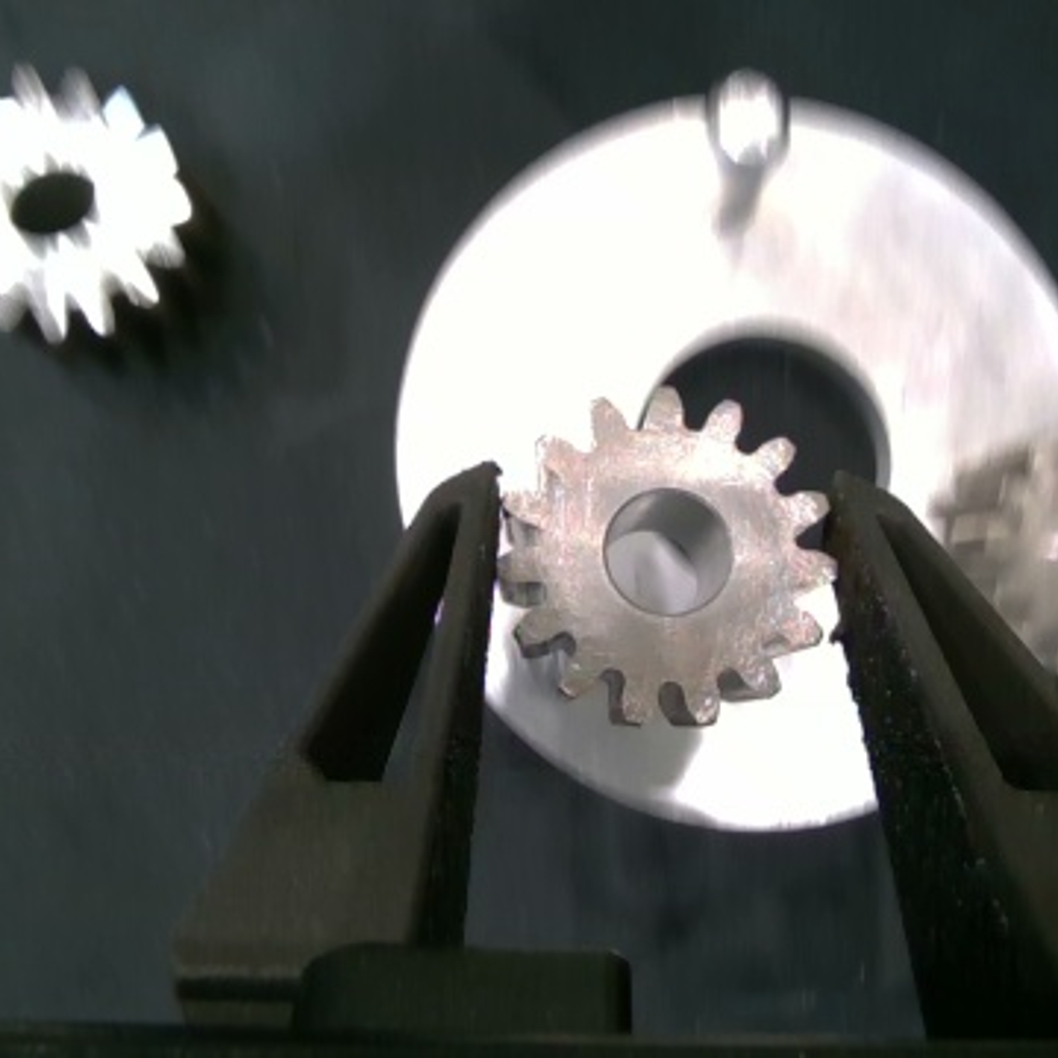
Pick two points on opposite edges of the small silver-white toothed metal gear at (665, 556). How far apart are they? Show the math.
Physical size ≈ 3.8 cm
Edge pixels: (516, 549), (833, 564)
Size in pixels = sqrt((833 - 516)^2 + (564 - 549)^2) = 317 px
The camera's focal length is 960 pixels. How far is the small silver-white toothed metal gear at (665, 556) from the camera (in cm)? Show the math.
Distance = focal length * physical size / size in pixels = 960 * 3.8 / 317 = 11.5 cm
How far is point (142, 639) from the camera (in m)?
0.175
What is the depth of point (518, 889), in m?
0.181
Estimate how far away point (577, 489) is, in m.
0.114
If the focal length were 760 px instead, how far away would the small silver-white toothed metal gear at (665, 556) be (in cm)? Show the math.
Distance = focal length * physical size / size in pixels = 760 * 3.8 / 317 = 9.1 cm
